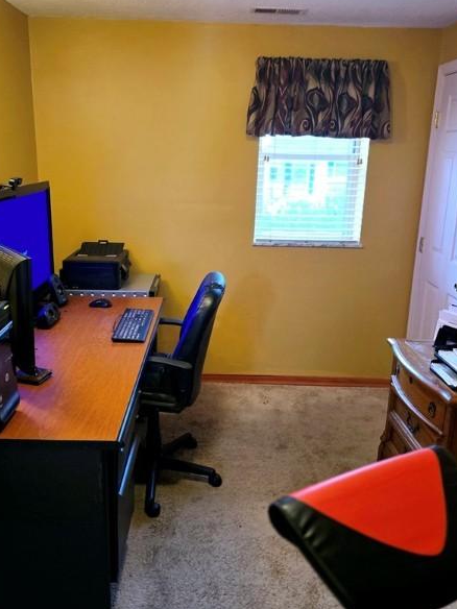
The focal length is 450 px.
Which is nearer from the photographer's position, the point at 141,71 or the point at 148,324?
the point at 148,324

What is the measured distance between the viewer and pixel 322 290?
10.6ft

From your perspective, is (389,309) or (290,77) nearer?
(290,77)

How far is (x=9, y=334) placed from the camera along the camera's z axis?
4.57 feet

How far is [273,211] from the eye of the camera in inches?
121

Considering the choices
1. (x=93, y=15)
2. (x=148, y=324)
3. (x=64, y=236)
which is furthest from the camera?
(x=64, y=236)

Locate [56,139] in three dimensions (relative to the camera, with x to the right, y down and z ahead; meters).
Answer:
(-1.13, -1.09, 2.83)

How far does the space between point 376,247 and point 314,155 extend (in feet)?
2.51

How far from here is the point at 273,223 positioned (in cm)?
310

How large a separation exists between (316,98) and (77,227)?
1786mm

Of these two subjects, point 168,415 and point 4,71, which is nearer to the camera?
point 4,71

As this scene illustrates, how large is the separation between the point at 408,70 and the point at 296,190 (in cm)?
101

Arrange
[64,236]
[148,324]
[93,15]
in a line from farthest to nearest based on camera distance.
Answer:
[64,236] > [93,15] > [148,324]

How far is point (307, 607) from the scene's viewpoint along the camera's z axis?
5.76 ft

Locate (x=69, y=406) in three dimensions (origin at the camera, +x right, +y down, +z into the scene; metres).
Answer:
(-0.52, 0.33, 1.47)

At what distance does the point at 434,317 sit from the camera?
9.73 ft

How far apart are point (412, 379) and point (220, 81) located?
2080 mm

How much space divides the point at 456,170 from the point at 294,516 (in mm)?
2449

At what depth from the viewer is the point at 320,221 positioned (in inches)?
123

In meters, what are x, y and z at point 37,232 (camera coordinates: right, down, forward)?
(-0.98, -0.37, 2.23)

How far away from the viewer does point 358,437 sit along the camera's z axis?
2.77m

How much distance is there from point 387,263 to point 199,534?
2127 mm

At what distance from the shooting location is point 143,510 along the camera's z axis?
2.13 meters
